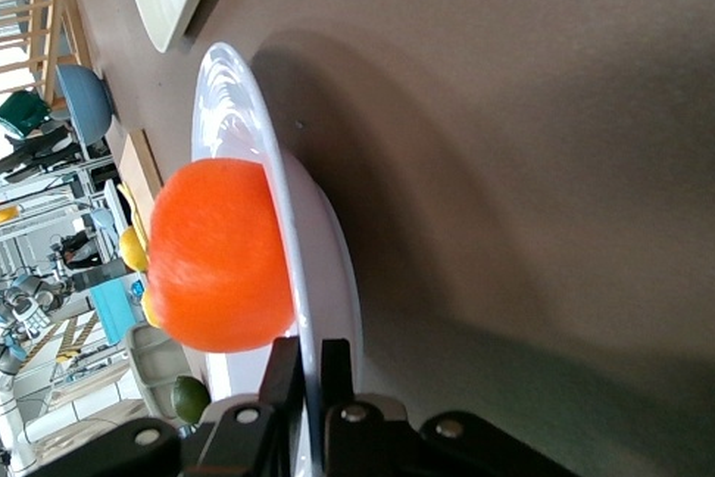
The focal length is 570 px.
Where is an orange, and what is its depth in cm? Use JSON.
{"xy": [219, 281], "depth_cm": 19.0}
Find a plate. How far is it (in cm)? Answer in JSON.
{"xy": [233, 127], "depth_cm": 25.5}
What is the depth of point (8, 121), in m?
0.975
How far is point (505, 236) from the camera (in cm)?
14.0
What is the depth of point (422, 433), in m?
0.111
